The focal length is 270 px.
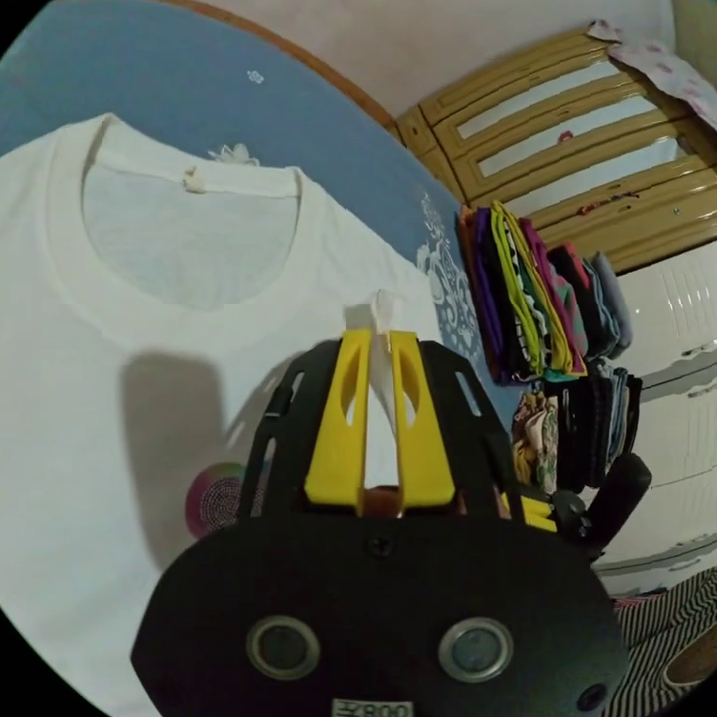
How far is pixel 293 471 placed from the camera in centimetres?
7.0

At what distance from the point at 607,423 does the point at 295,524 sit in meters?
1.206

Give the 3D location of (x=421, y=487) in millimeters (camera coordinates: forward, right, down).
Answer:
(65, 16, 34)

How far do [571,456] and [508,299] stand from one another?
0.796m

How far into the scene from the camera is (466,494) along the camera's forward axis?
0.062 meters

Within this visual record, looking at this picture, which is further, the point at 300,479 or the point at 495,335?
the point at 495,335

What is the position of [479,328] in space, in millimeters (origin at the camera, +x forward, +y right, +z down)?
(590, 286, -70)

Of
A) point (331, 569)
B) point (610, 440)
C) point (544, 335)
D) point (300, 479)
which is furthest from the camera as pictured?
point (610, 440)

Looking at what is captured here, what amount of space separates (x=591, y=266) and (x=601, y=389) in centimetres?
58.7

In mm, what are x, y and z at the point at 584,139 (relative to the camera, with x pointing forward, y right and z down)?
(1104, 1680, -1642)

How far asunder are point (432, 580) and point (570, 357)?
2.041ft

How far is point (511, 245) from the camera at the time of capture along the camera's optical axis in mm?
544

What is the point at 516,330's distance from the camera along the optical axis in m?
0.538

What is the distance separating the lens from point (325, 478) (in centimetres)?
6.9

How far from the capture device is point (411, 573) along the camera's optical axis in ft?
0.143

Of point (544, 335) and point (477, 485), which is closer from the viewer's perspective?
point (477, 485)

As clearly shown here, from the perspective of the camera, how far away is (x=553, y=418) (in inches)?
28.29

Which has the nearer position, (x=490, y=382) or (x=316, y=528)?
(x=316, y=528)

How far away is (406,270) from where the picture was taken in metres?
0.376

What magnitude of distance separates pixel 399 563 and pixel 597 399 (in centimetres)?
119.0

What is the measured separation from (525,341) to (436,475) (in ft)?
1.908

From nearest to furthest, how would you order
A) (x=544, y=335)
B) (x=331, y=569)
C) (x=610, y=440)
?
(x=331, y=569)
(x=544, y=335)
(x=610, y=440)

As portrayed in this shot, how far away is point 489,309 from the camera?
0.567 metres
